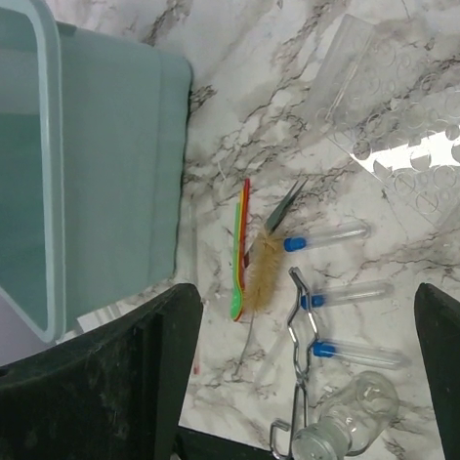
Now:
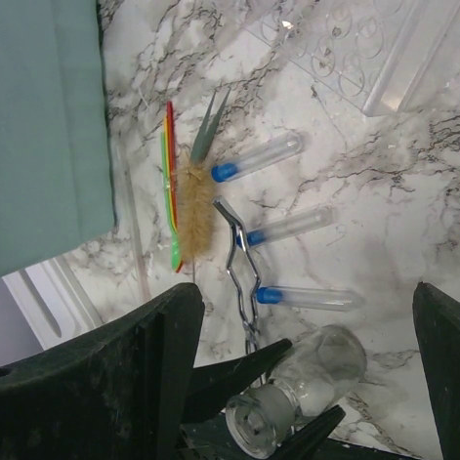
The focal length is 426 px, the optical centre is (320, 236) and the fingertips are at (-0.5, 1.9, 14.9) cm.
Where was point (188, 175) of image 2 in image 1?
[264, 245]
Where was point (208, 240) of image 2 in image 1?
[269, 297]
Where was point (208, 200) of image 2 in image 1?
[277, 266]
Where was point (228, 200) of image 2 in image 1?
[293, 265]
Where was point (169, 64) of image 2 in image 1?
[252, 150]
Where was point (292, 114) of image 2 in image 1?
[362, 208]
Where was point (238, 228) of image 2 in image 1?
[305, 292]
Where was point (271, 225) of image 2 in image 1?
[332, 292]
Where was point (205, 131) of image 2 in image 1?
[281, 209]
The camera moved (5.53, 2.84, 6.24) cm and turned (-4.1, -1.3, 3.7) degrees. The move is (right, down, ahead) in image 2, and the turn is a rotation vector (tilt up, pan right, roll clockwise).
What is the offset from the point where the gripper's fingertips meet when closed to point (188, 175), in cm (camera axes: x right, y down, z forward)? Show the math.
Same point in image 1: (264, 245)
Lens distortion: small
Corrected for the turn = (264, 245) rotated by (4.1, 1.3, -3.7) degrees = (273, 218)
Parallax in x = 273 - 188 = 85 px
Pixels from centre = 273 - 320 = -47 px
Depth = (focal length * move right - pixels from centre * move ahead) / parallax = (426 * 5.53 - (-47) * 6.24) / 85 = (2355.78 - (-293.28)) / 85 = 2649.06 / 85 = 31.2 cm
Right of the camera = (x - centre x) * depth / focal length = (188 - 320) * 31.2 / 426 = -9.7 cm
Down from the camera = (y - centre y) * depth / focal length = (175 - 236) * 31.2 / 426 = -4.5 cm
Offset = (right, down, depth) - fingertips = (-9.7, -4.5, 31.2) - (-0.5, 1.9, 14.9) = (-9.2, -6.4, 16.3) cm
Would closing now pinch that exact spot? no
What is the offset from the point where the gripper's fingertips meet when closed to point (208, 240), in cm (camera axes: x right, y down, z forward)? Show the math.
Same point in image 1: (269, 297)
Lens distortion: small
Corrected for the turn = (269, 297) rotated by (4.1, 1.3, -3.7) degrees = (282, 269)
Parallax in x = 282 - 208 = 74 px
Pixels from centre = 282 - 320 = -38 px
Depth = (focal length * move right - pixels from centre * move ahead) / parallax = (426 * 5.53 - (-38) * 6.24) / 74 = (2355.78 - (-237.12)) / 74 = 2592.9 / 74 = 35.0 cm
Right of the camera = (x - centre x) * depth / focal length = (208 - 320) * 35.0 / 426 = -9.2 cm
Down from the camera = (y - centre y) * depth / focal length = (240 - 236) * 35.0 / 426 = 0.3 cm
Offset = (right, down, depth) - fingertips = (-9.2, 0.3, 35.0) - (-0.5, 1.9, 14.9) = (-8.7, -1.6, 20.1) cm
Would closing now pinch that exact spot? no
